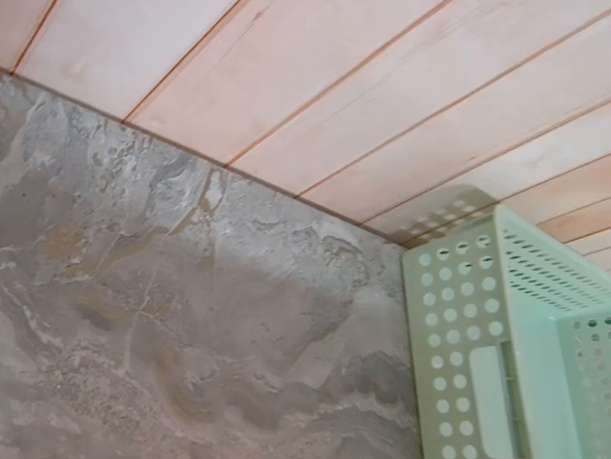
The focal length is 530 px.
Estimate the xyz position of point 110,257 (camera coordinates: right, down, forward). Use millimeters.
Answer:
(-97, 13, 247)

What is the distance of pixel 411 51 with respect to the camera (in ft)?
0.93

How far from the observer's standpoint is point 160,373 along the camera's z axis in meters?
0.25

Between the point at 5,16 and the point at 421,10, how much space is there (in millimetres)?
185

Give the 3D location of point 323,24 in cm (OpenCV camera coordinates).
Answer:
(0.5, -8.7, 25.7)

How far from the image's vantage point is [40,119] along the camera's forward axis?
0.782 feet

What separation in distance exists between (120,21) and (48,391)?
155 millimetres

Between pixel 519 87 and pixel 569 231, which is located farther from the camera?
pixel 569 231

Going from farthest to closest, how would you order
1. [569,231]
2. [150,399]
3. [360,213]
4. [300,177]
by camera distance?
1. [569,231]
2. [360,213]
3. [300,177]
4. [150,399]

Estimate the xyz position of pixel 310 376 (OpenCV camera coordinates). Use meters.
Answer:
(0.001, 0.087, 0.336)

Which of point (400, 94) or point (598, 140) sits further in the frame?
point (598, 140)

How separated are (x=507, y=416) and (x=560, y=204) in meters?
0.18

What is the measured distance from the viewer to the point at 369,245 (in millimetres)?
429

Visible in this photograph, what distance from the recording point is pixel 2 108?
0.23 meters

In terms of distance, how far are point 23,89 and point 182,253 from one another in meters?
0.11

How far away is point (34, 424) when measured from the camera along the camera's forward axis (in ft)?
0.64

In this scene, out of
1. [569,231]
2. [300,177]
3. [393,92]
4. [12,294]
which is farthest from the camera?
[569,231]

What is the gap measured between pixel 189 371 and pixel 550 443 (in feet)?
1.46

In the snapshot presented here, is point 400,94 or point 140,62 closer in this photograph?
point 140,62

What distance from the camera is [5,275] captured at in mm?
205

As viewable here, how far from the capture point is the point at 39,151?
0.23 meters

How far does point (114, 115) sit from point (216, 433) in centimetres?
17.0

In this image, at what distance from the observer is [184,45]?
249 millimetres
